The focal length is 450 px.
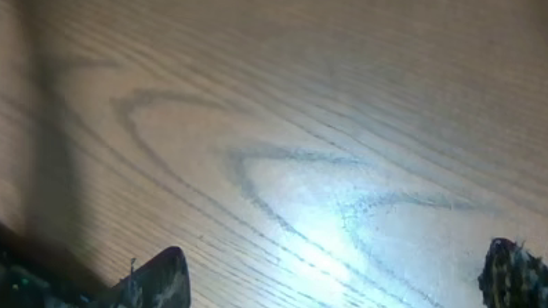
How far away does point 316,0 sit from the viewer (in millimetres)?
308

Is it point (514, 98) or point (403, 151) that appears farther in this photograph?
point (403, 151)

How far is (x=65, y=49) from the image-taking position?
0.41 meters

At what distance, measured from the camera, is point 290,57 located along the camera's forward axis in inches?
12.67

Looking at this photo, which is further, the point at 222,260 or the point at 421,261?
the point at 222,260

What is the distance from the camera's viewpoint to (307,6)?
312 millimetres

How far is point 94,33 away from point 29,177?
0.15 m

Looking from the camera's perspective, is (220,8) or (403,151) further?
(220,8)

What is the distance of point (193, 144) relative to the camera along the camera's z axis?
0.36 m

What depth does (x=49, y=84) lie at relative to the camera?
419 mm

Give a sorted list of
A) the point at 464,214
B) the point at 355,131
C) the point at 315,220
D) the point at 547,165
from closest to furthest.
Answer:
1. the point at 547,165
2. the point at 464,214
3. the point at 355,131
4. the point at 315,220

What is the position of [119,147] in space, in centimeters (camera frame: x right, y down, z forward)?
(-12.9, -0.7, 39.6)

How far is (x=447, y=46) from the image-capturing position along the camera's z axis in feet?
0.91

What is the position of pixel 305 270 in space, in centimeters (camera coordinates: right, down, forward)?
(2.5, 8.6, 33.8)

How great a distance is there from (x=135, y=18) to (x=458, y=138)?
269mm

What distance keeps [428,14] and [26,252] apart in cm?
41.8

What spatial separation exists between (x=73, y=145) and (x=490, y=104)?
346 mm

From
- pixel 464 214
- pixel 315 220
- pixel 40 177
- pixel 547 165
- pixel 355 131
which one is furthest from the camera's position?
pixel 40 177

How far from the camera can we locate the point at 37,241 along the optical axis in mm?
448

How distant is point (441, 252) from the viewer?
0.968ft

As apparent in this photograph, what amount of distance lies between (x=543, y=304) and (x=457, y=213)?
0.23m

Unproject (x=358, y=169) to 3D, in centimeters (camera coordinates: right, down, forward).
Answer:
(6.0, 1.0, 31.2)

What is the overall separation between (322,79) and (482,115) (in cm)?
11.1
